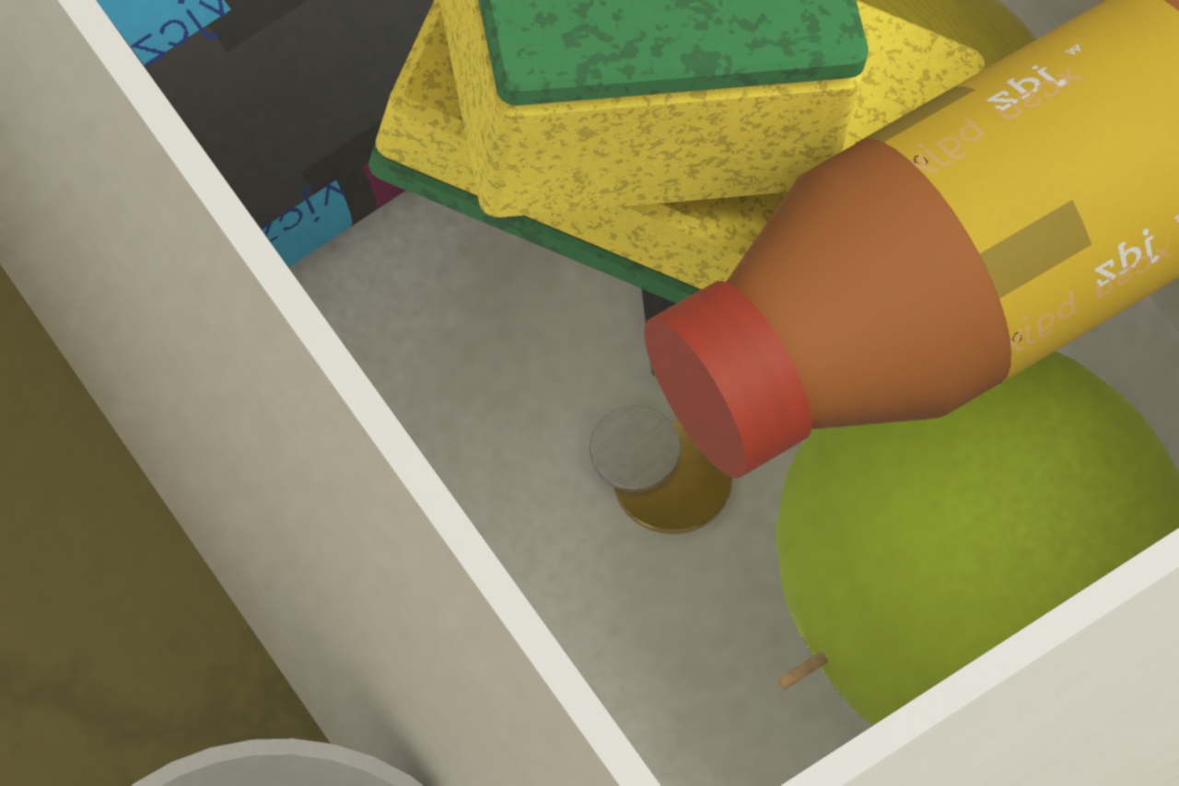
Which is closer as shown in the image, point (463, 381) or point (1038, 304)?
point (1038, 304)

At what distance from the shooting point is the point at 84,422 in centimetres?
91.8

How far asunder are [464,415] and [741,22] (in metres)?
0.208

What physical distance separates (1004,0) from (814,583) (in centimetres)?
14.3

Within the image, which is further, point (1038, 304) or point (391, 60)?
point (391, 60)

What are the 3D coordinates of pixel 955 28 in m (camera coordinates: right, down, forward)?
(0.068, -0.067, 0.818)

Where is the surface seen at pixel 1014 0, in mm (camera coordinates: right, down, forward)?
(87, -80, 901)

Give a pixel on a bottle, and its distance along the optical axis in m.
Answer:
(943, 247), 0.711 m

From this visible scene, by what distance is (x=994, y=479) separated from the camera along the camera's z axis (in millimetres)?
817

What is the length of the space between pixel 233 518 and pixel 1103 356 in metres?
0.194

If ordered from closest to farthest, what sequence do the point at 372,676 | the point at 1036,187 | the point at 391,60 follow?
1. the point at 1036,187
2. the point at 372,676
3. the point at 391,60

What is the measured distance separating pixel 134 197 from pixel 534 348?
0.189 m

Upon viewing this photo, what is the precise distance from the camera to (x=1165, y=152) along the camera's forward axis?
722mm

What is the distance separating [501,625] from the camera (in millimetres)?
665

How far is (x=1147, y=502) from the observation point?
0.827 metres

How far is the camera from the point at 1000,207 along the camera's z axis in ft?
2.344

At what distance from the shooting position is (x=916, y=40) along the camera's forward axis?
0.786m

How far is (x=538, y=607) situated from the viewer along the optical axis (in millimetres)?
896
